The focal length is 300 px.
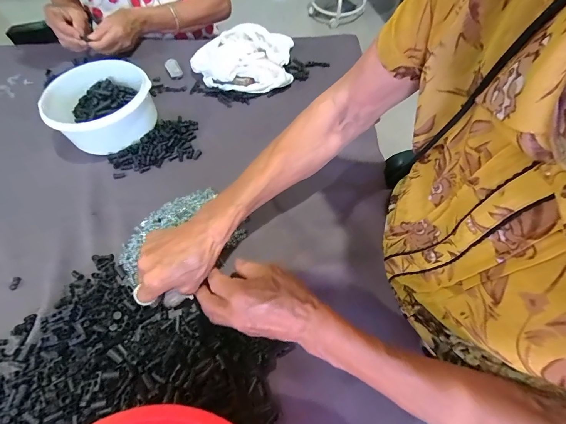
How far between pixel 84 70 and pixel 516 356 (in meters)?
0.672

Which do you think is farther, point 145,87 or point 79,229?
point 145,87

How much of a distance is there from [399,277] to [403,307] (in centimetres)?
3.6

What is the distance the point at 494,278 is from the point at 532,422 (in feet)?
0.322

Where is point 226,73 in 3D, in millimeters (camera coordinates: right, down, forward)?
(-105, -257, 549)

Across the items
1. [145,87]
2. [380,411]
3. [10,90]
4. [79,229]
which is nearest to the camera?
[380,411]

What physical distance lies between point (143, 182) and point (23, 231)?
0.171 m

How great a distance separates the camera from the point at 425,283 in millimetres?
311

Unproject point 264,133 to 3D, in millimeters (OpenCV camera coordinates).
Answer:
(-34, -144, 544)

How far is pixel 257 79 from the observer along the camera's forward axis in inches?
21.99

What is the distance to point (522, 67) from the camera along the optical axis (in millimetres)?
172

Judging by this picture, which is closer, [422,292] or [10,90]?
[422,292]

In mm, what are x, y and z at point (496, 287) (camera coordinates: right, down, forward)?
(170, 61, 237)

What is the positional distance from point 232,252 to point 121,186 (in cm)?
22.0

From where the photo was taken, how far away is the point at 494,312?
23.6 centimetres

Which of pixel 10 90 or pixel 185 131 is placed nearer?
pixel 185 131

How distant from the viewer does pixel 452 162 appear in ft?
0.916

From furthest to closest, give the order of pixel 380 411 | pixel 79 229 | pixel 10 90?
1. pixel 10 90
2. pixel 79 229
3. pixel 380 411

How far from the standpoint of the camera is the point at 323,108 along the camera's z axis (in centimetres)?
33.5

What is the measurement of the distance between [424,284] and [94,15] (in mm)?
888

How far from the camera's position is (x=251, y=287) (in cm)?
28.4

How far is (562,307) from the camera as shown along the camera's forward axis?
0.183m

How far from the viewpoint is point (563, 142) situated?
0.175m
